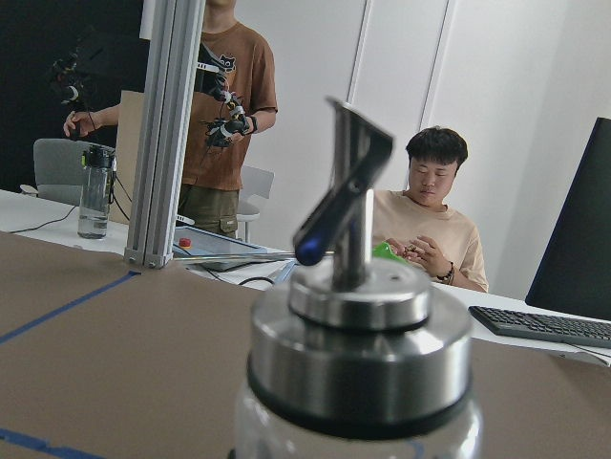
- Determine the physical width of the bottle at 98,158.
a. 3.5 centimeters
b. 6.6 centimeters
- b. 6.6 centimeters
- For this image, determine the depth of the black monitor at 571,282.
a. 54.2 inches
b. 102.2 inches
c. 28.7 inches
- c. 28.7 inches
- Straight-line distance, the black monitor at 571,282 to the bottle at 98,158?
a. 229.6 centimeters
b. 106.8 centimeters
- b. 106.8 centimeters
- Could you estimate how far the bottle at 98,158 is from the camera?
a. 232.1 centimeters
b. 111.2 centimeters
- b. 111.2 centimeters
